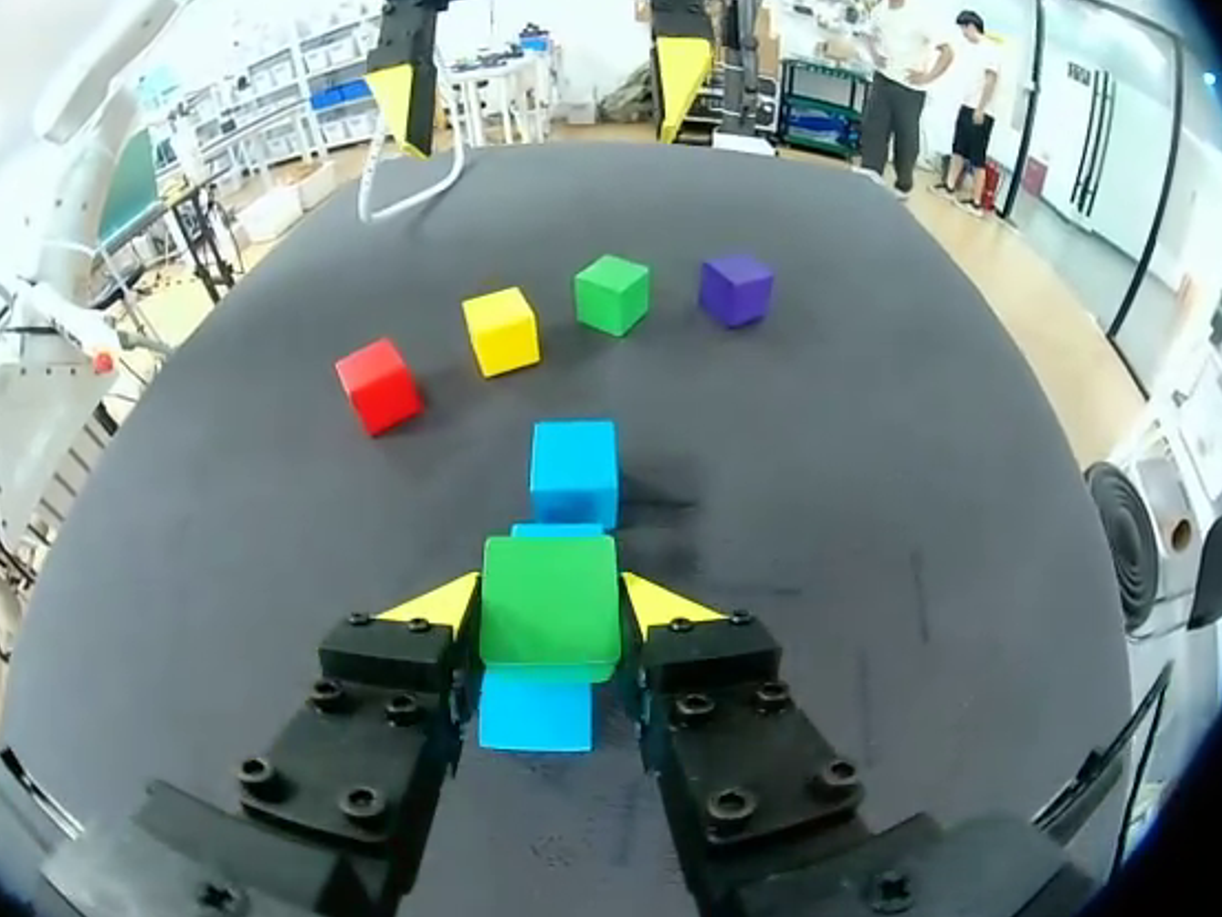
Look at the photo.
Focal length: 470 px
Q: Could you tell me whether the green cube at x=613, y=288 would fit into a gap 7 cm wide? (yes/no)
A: Yes
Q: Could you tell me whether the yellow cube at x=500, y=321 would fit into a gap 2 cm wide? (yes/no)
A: No
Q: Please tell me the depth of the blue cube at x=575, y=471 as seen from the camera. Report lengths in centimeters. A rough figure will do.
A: 16 cm.
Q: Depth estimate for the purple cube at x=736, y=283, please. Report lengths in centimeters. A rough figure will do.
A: Roughly 24 cm from the viewpoint.
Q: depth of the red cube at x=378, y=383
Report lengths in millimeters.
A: I'd say 200 mm.
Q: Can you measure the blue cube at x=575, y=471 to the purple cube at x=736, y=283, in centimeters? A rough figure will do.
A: 15 cm
